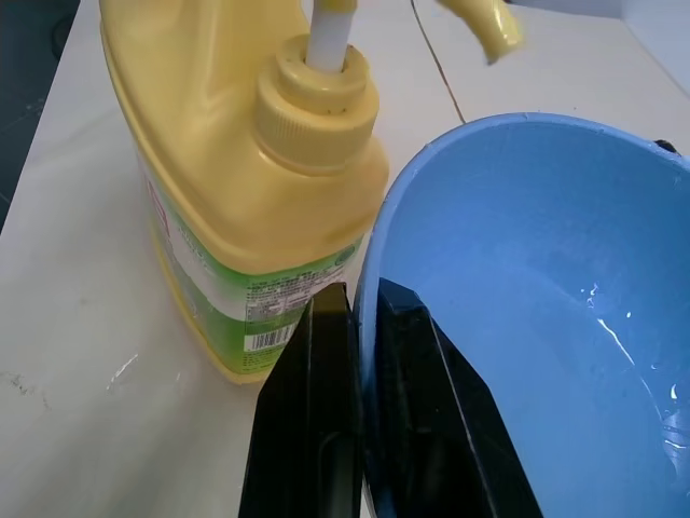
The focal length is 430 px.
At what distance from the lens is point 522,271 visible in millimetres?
144

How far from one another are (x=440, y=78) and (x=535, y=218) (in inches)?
12.89

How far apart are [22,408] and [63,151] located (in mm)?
183

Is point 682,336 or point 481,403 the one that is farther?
point 682,336

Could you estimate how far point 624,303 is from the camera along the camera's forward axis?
14.5 cm

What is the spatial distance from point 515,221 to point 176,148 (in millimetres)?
113

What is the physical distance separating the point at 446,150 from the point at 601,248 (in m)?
0.076

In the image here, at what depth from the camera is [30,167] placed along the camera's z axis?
291 millimetres

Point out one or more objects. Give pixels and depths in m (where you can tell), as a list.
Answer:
- bowl (519, 301): 0.141 m
- bottle (216, 174): 0.130 m
- pump spout (485, 27)

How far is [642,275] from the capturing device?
0.464 feet

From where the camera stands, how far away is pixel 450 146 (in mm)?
104

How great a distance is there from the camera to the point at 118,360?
0.763ft

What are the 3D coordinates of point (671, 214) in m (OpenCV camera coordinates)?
(0.102, -0.014, 0.129)

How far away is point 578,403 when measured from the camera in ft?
0.441

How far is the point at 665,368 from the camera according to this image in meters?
0.141

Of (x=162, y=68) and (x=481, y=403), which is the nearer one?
(x=481, y=403)

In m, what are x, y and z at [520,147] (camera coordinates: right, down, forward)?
(0.050, -0.031, 0.117)

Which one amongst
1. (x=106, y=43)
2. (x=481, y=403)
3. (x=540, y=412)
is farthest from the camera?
(x=106, y=43)
